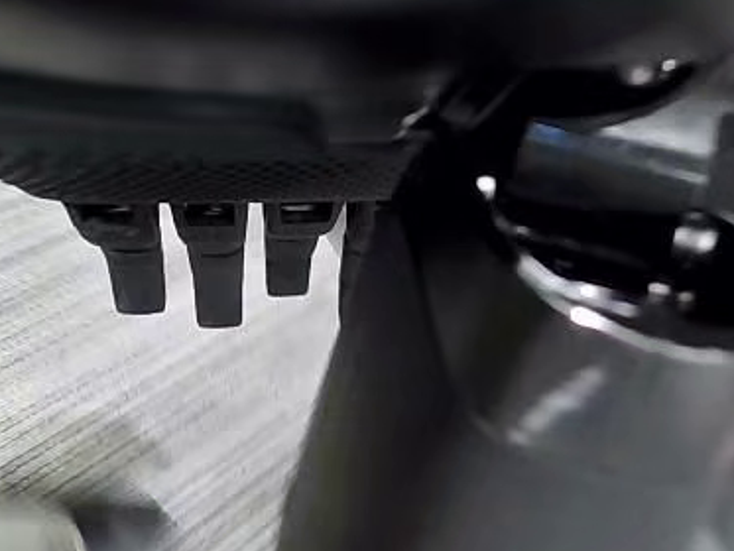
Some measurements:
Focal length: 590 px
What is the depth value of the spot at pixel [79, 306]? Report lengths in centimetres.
Around 61.4cm.

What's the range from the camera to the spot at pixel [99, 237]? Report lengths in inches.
Around 4.9in.

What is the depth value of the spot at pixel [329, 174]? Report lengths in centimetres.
Around 8.1cm.

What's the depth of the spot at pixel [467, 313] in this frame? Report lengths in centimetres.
Around 6.2cm.

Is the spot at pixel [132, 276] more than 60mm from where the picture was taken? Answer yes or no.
Yes.

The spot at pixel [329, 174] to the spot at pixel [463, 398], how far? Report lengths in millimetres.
Around 35mm.

